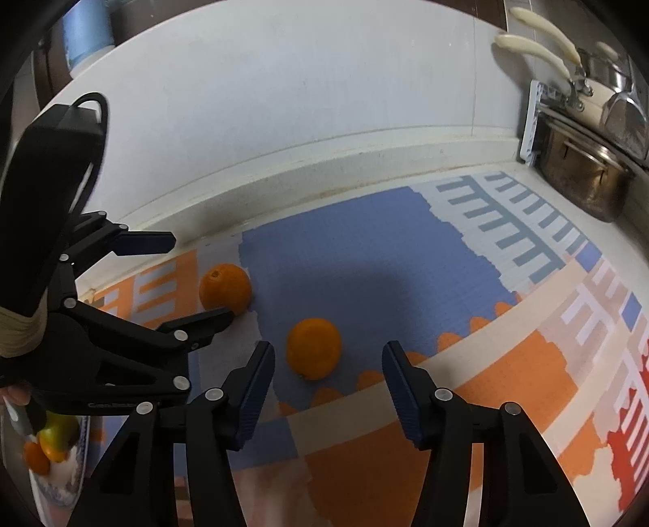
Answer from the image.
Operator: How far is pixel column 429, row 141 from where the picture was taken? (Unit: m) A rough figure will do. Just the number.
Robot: 0.26
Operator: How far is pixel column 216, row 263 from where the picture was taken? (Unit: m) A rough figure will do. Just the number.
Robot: 0.22
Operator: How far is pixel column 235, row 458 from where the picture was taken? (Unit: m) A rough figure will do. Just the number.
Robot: 0.11
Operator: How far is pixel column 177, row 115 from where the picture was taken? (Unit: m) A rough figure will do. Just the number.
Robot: 0.17
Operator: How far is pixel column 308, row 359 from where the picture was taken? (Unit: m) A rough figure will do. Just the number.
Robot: 0.13
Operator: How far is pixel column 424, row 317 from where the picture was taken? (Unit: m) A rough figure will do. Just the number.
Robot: 0.16
